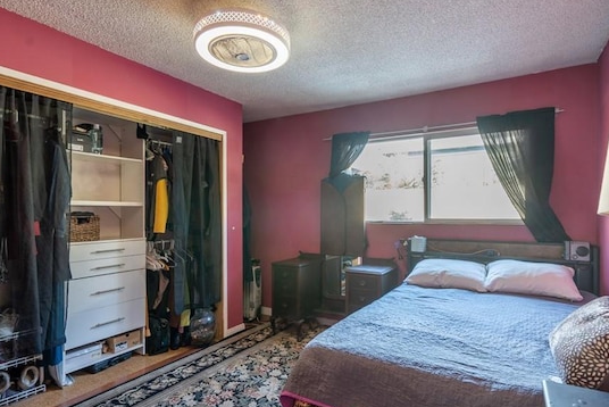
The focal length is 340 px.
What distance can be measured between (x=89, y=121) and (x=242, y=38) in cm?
202

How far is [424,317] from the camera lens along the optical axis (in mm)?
2020

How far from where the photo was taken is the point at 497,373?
134 centimetres

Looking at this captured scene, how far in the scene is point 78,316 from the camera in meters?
2.73

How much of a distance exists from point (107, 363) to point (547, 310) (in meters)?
3.32

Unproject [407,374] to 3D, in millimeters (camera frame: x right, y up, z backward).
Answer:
(434, -716, -1417)

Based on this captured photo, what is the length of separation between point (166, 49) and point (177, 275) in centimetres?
191

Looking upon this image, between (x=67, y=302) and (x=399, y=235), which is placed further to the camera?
(x=399, y=235)

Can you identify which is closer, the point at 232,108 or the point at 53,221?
the point at 53,221

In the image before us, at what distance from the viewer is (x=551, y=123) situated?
283cm

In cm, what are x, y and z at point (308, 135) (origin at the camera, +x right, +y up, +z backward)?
(6, 82, -415)

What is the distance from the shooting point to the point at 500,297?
7.98 feet

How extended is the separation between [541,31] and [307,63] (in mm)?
1639

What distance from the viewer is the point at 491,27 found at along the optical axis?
85.0 inches

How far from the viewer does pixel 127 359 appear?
3.05 meters

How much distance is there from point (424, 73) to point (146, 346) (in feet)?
11.4

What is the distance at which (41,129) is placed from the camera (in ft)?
7.54

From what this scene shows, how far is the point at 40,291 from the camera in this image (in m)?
2.28

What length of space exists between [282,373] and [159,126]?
230cm

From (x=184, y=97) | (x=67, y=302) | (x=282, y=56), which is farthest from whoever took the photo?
(x=184, y=97)

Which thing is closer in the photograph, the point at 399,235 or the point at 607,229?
the point at 607,229

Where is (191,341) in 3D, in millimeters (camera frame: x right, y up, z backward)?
(-1066, -1309, -3295)

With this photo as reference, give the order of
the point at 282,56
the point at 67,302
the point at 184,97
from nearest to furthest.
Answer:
the point at 282,56, the point at 67,302, the point at 184,97
